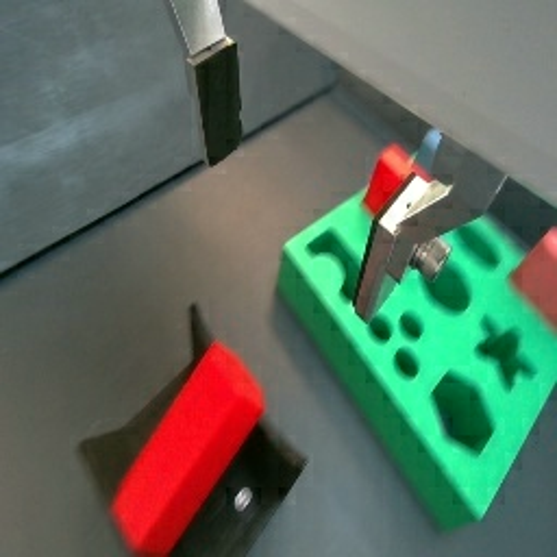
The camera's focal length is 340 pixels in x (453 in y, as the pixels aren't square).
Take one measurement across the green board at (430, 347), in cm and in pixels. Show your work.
Real size ≈ 19.2 cm
Edges: (355, 399), (513, 291)
Apparent size = sqrt((513 - 355)^2 + (399 - 291)^2) = 191 px
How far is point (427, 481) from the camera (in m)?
0.275
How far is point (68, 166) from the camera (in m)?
0.350
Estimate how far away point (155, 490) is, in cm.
21.0
